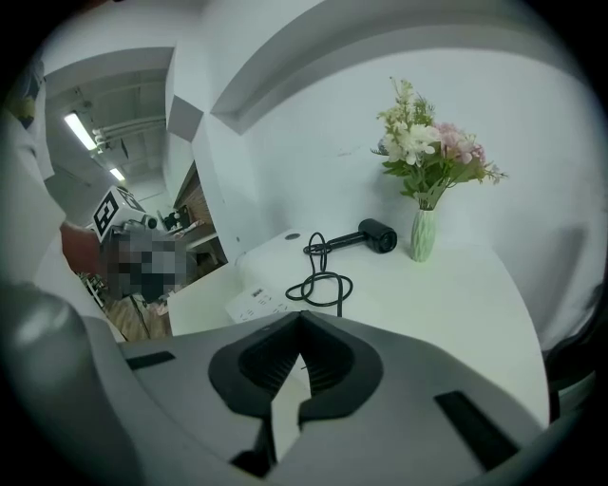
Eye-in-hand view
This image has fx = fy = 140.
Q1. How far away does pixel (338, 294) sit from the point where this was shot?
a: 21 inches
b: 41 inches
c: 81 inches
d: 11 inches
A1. d

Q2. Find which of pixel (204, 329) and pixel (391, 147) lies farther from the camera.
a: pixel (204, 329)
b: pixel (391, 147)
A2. a

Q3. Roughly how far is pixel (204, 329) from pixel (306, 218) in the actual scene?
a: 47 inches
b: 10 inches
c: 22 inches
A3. c

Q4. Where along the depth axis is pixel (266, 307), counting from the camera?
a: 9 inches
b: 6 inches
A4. a

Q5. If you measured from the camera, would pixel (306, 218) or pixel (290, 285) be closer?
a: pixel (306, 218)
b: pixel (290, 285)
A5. b

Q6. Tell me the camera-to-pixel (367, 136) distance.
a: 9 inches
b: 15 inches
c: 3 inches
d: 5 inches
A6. b

